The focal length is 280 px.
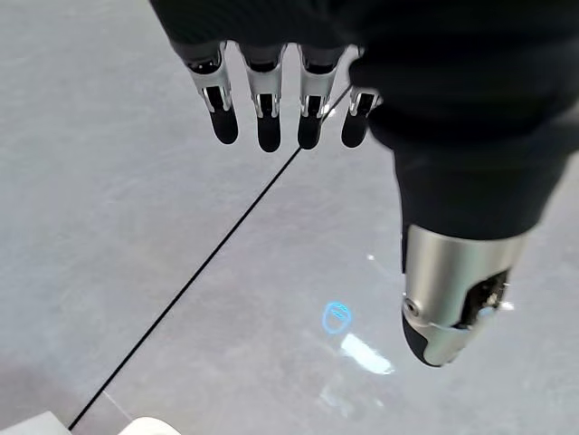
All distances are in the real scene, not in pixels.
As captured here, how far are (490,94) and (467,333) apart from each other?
2.51 inches

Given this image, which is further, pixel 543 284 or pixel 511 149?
pixel 543 284

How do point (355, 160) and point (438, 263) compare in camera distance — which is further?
point (355, 160)

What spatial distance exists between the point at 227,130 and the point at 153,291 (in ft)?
1.029

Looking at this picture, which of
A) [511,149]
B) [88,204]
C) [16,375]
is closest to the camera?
[511,149]

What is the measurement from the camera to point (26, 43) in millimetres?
569

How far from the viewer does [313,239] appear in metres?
0.455

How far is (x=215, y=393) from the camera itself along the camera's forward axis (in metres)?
0.367

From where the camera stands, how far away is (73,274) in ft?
1.350

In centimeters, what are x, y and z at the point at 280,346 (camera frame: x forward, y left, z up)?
(39.3, 2.1, -15.4)

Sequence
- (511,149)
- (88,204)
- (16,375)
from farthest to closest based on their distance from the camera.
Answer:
1. (88,204)
2. (16,375)
3. (511,149)

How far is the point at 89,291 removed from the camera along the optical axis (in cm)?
40.3

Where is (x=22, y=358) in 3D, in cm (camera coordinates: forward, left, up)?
(36.5, 35.9, -16.0)

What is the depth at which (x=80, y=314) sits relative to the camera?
39.1 centimetres

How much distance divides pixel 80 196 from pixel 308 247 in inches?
14.90

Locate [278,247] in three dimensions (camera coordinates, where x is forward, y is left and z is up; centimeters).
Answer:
(44.6, 2.9, -1.9)

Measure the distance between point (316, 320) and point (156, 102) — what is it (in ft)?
1.616

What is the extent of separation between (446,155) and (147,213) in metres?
0.474

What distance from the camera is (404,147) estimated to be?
0.235 ft

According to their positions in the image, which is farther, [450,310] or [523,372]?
[523,372]

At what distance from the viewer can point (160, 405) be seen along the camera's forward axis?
1.171ft

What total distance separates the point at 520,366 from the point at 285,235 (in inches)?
15.31

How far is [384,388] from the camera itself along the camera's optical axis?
383 millimetres
